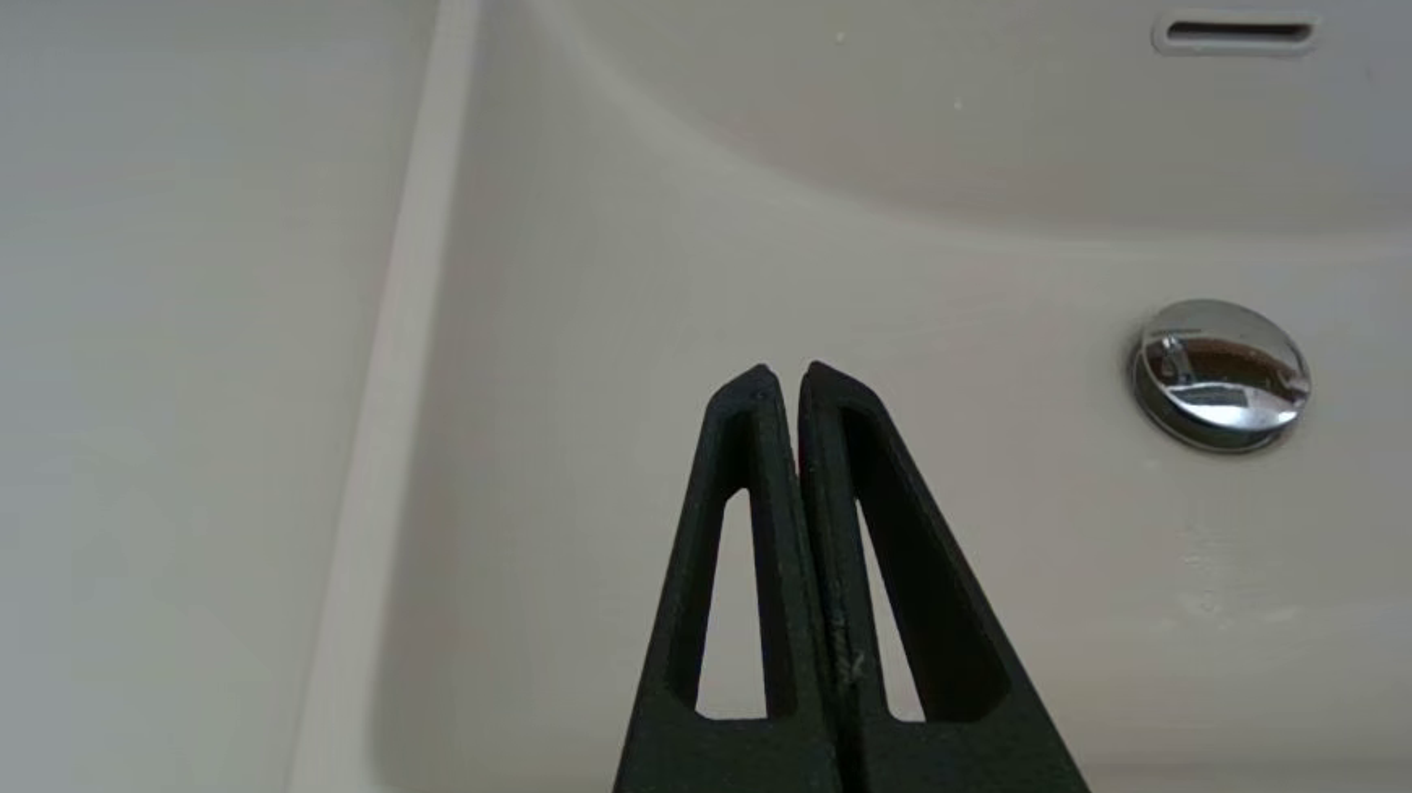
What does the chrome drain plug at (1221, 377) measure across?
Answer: About 70 millimeters across.
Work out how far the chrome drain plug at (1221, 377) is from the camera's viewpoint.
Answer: About 425 millimeters from the camera.
